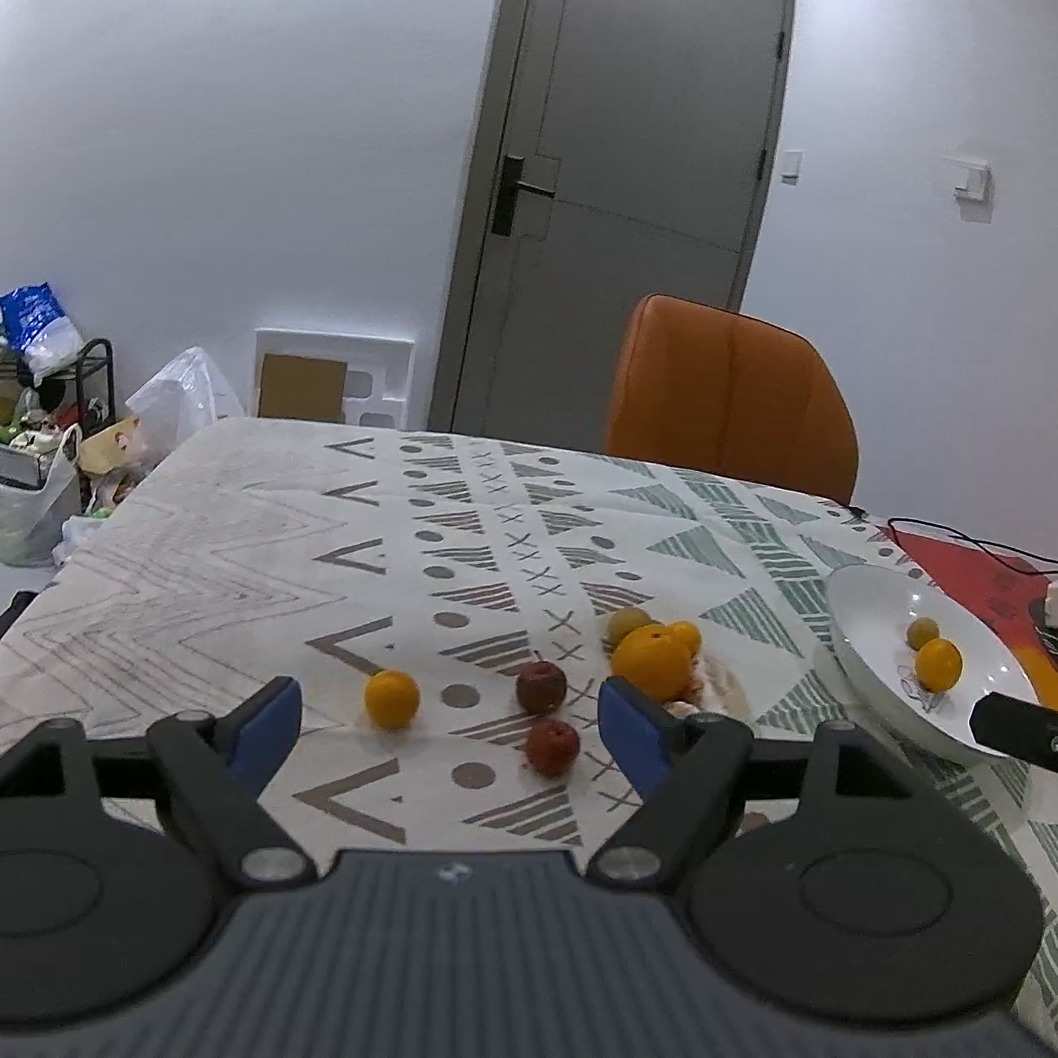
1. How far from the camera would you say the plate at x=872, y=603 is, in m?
~0.387 metres.
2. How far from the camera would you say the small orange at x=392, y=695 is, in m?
~0.256 metres.
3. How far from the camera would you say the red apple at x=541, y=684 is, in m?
~0.278 metres.
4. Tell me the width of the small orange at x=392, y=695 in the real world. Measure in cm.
~2.4 centimetres.
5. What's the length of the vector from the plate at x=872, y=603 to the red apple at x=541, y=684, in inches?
~12.0 inches.
